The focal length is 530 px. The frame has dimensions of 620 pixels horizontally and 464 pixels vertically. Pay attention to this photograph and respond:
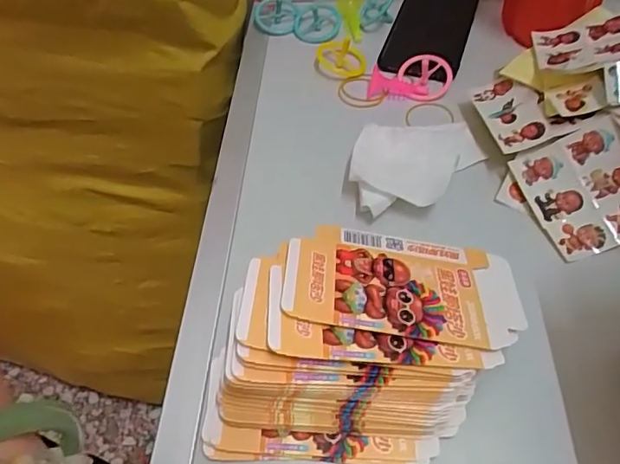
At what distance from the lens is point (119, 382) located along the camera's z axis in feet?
3.080

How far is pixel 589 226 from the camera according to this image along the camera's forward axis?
38.2 centimetres

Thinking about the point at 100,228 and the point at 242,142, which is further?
the point at 100,228

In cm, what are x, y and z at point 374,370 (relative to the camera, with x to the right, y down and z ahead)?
(3.5, 7.5, 28.5)

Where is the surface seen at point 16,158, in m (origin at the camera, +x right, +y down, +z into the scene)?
(-0.369, -0.092, 0.663)

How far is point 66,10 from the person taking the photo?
1.581ft

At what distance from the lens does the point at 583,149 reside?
394 mm

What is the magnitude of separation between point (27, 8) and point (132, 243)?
324mm

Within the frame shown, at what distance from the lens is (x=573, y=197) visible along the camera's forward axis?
391 mm

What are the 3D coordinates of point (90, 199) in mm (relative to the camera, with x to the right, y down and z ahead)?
(-283, -42, 681)

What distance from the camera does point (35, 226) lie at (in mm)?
737

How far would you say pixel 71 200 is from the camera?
689 mm

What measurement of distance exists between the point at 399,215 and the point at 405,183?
0.025m

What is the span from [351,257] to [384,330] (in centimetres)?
5.5

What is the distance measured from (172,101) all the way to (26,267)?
1.356 ft

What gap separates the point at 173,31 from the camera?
50.0cm

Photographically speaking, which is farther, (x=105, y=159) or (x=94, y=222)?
(x=94, y=222)

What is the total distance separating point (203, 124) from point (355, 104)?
18.2cm

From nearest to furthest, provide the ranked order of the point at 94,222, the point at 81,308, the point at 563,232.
1. the point at 563,232
2. the point at 94,222
3. the point at 81,308

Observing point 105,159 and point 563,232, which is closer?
point 563,232

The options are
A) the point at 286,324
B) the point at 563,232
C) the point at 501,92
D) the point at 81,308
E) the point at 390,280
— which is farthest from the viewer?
the point at 81,308

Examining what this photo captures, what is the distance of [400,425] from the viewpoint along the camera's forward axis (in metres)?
0.298

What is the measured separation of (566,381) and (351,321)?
14.6cm
